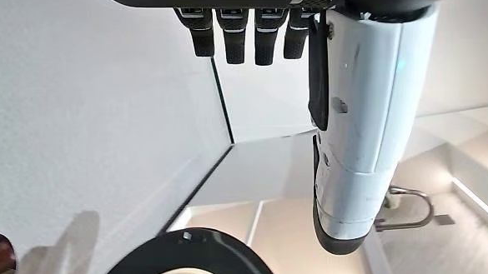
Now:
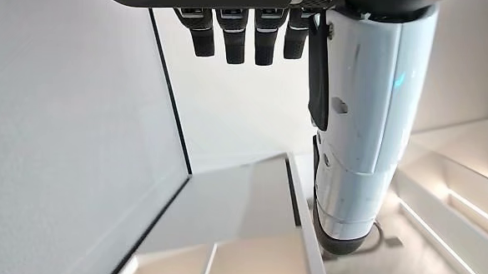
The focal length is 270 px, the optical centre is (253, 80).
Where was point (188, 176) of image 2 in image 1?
[231, 144]
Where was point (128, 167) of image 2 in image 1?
[180, 130]
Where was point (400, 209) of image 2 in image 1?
[453, 188]
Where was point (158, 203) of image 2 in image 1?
[207, 166]
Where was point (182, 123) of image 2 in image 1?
[226, 95]
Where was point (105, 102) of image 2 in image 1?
[158, 68]
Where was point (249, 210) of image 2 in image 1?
[292, 174]
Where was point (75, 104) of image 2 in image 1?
[133, 68]
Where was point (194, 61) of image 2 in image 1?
hidden
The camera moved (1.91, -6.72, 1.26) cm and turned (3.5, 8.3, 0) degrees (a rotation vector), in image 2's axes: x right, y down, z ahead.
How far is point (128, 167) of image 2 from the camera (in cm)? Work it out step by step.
In image 1: (180, 130)
Lens distortion: small
With the camera's turn undone = (180, 130) rotated by (-3.5, -8.3, 0) degrees = (135, 150)
Shift in y = 150 - 167 = -17 px
Pixels from centre = 150 - 80 = 70 px
Depth = (focal length * move down - pixels from centre * move ahead) / shift = (270 * (-6.72) - 70 * 1.26) / (-17) = (-1814.4 - 88.2) / (-17) = -1902.6 / (-17) = 111.9 cm
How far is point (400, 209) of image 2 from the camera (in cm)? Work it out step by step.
In image 1: (453, 188)
Lens distortion: small
With the camera's turn undone = (453, 188) rotated by (-3.5, -8.3, 0) degrees = (402, 197)
Shift in y = 197 - 209 = -12 px
Pixels from centre = 197 - 80 = 117 px
Depth = (focal length * move down - pixels from centre * move ahead) / shift = (270 * (-6.72) - 117 * 1.26) / (-12) = (-1814.4 - 147.42) / (-12) = -1961.82 / (-12) = 163.5 cm
